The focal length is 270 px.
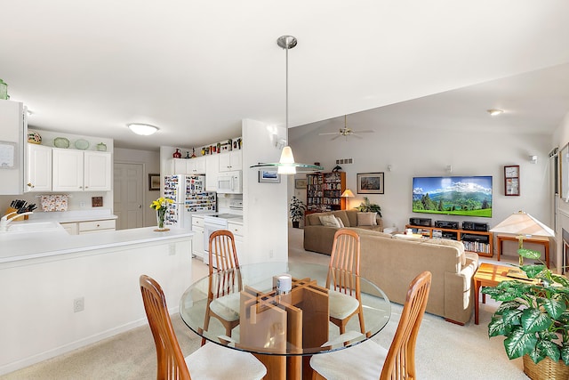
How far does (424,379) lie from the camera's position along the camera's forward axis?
75.9 inches

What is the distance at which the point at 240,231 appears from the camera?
4.11 meters

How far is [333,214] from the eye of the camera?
6.71 metres

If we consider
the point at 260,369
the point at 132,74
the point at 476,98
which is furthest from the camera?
the point at 476,98

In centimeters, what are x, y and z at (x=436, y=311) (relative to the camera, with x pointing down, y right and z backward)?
(126, 159, -284)

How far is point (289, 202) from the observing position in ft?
31.7

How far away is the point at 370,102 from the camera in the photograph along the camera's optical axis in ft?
10.6

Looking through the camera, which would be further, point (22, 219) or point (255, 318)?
point (22, 219)

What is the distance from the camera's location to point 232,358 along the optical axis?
144 cm

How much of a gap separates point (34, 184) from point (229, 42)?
14.1 feet

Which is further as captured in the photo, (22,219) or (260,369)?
(22,219)

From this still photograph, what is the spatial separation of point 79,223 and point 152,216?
2260 millimetres

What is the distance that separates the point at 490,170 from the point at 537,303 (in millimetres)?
4909

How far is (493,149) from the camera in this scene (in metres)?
5.73

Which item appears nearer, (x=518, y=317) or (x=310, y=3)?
(x=310, y=3)

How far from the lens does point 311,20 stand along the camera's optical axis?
64.6 inches

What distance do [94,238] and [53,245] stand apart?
1.09 feet

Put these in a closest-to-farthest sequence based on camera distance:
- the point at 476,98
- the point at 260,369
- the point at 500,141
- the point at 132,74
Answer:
the point at 260,369
the point at 132,74
the point at 476,98
the point at 500,141

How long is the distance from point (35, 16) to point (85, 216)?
4.20 meters

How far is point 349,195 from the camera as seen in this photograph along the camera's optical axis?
7867 millimetres

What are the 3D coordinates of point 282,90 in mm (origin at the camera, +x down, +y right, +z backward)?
(-1033, -23, -2830)

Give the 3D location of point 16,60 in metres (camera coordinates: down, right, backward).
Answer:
(-1.02, -2.10, -2.14)

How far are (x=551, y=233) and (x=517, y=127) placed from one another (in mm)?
3699
